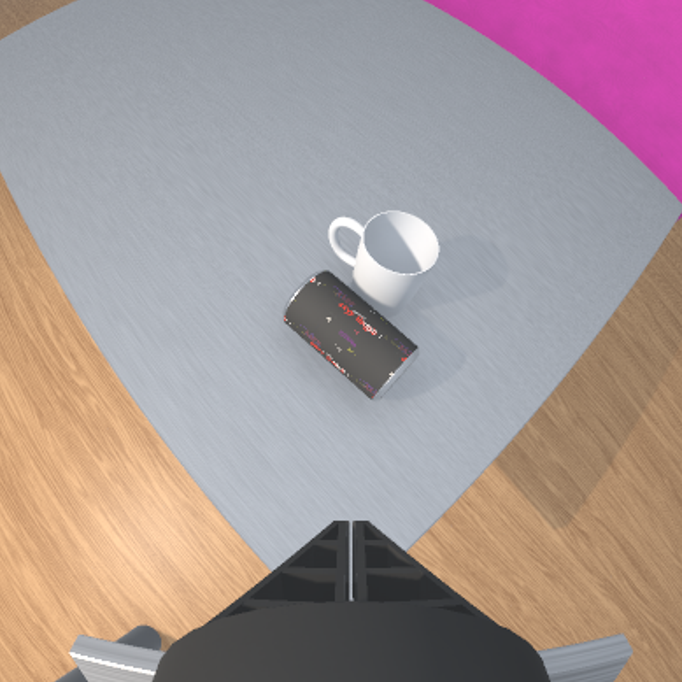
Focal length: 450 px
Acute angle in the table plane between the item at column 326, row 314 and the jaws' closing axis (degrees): 42
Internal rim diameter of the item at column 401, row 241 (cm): 6.9
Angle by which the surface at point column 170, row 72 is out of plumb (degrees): 90
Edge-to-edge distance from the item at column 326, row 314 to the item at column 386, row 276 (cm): 0.8
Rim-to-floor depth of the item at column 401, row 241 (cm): 9.2
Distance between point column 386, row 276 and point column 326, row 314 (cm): 6.3
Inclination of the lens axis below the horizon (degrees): 66
